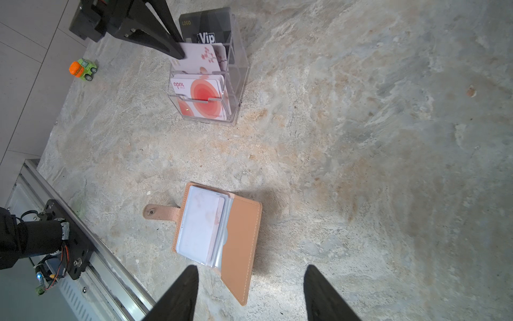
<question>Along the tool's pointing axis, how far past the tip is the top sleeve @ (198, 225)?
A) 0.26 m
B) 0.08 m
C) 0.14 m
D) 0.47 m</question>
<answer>C)</answer>
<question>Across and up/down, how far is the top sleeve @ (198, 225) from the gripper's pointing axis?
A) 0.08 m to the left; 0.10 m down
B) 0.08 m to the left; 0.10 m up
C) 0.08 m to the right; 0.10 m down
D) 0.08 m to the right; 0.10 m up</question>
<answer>A)</answer>
